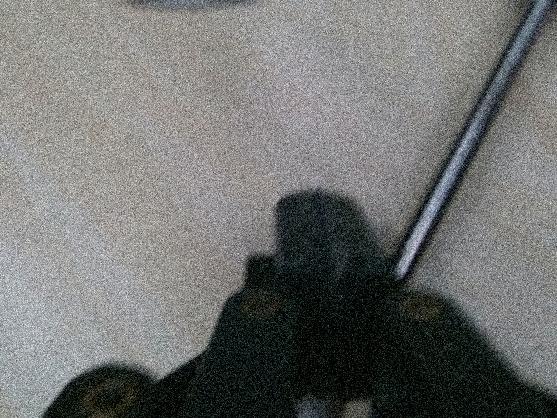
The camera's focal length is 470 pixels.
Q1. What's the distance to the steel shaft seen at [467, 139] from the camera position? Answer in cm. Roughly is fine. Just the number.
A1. 12

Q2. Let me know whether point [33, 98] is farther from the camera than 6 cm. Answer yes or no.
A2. yes

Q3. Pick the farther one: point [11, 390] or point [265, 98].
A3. point [265, 98]

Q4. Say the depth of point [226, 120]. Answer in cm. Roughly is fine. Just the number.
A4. 13

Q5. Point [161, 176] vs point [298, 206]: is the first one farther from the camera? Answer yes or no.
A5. yes

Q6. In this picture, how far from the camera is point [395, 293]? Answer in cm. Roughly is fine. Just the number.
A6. 7

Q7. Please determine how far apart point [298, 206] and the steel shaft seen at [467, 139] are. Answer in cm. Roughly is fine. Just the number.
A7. 5

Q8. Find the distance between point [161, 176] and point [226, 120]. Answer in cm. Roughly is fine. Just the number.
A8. 2

